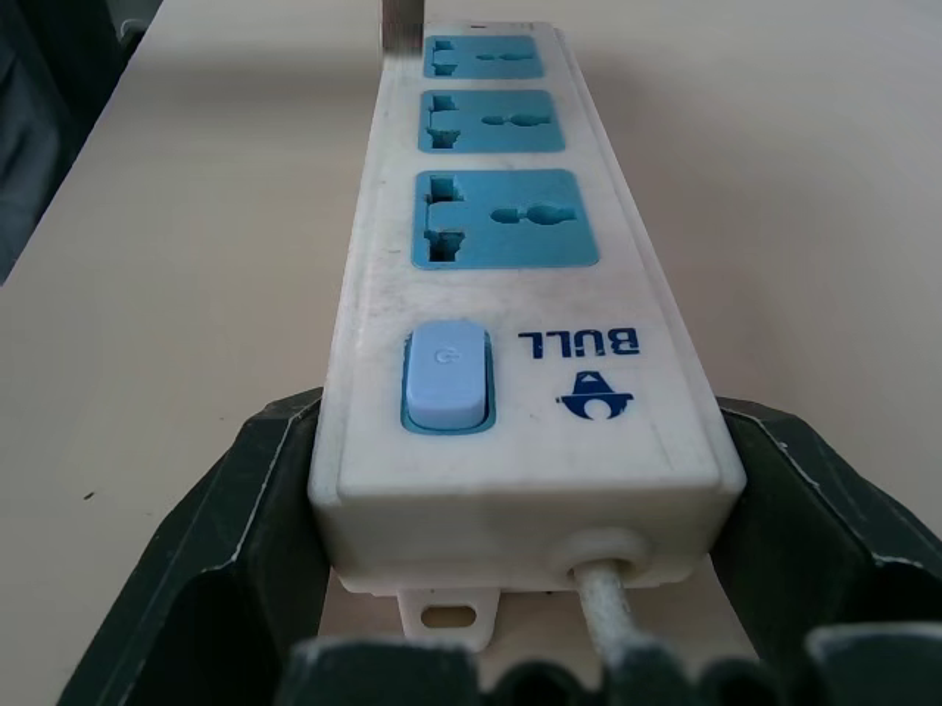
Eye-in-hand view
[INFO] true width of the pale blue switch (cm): 1.1
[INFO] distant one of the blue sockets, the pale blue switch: blue sockets
